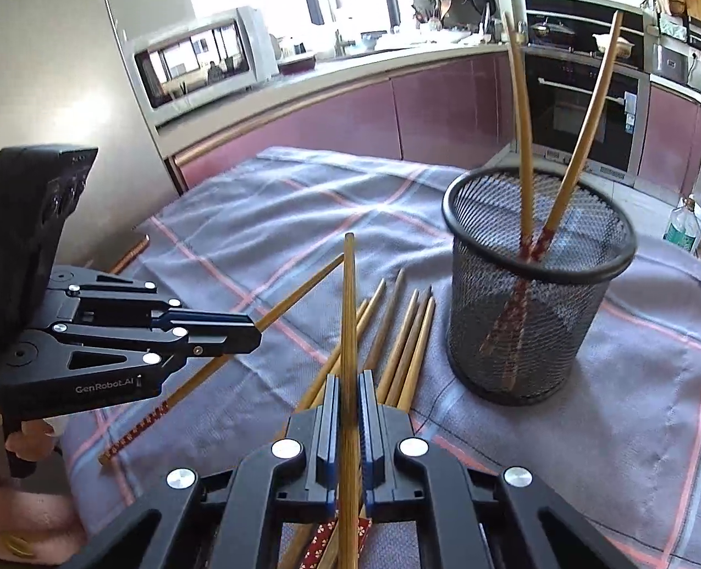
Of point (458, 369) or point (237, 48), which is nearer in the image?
point (458, 369)

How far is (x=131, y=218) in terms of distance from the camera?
0.458m

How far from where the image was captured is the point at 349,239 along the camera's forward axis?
199 mm

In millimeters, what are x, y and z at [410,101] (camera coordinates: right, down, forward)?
(211, -640, 1041)

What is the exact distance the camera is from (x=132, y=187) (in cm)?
44.3

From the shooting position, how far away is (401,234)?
0.285 m

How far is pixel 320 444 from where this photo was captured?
0.081 m

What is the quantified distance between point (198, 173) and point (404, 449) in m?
0.673

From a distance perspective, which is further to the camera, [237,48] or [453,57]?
[453,57]

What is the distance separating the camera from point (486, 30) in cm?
159.7

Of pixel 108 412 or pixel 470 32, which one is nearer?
pixel 108 412

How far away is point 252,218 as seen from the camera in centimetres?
35.4

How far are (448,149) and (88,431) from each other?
151.6 centimetres

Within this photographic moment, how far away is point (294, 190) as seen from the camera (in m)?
0.381

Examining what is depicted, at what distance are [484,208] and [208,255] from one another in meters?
0.262

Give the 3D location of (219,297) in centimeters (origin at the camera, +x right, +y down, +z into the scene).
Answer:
(-11.0, 1.1, 26.9)

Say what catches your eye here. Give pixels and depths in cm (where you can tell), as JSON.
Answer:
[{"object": "black mesh cup", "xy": [535, 305]}, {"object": "microwave", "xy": [200, 58], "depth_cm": 64.6}]

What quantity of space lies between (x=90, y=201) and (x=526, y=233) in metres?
0.552
